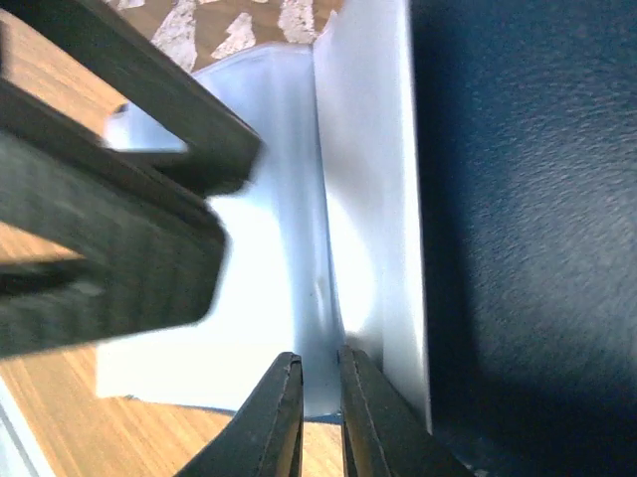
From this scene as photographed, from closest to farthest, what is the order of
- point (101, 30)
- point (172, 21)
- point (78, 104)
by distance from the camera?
point (101, 30), point (172, 21), point (78, 104)

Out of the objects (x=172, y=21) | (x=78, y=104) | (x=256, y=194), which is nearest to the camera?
(x=256, y=194)

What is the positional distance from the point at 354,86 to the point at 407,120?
1.8cm

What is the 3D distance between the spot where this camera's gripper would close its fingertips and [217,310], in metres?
0.036

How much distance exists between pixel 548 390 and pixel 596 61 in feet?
0.220

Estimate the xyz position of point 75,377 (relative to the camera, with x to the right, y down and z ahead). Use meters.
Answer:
(-0.107, 0.060, 0.168)

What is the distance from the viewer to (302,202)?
0.101 m

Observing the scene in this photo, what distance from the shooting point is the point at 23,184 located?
36 mm

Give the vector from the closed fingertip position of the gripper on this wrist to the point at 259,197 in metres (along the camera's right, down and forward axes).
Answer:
(-0.017, -0.044, 0.009)

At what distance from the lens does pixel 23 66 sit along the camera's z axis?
0.196 m

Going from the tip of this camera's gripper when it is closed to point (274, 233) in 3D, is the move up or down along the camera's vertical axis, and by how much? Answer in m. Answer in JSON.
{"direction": "up", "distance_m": 0.035}

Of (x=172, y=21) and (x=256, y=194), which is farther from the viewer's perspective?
(x=172, y=21)

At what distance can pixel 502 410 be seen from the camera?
0.267ft

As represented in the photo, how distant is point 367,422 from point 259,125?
0.256ft

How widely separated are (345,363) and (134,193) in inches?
2.38

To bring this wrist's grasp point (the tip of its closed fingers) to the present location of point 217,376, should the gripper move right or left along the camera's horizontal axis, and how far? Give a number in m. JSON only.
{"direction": "left", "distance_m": 0.030}

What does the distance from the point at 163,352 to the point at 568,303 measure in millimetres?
112

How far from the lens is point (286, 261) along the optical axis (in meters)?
0.100

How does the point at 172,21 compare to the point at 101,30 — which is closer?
the point at 101,30

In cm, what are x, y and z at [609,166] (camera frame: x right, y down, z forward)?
(5.7, -1.5, 7.6)

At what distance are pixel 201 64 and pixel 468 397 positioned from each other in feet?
0.426

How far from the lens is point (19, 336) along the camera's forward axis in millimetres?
44

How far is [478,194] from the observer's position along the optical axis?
8.6 cm

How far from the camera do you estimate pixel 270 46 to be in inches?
4.07

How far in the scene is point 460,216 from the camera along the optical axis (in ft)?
0.289

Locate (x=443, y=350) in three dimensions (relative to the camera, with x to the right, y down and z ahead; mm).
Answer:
(28, 25, 88)

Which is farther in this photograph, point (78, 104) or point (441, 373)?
point (78, 104)
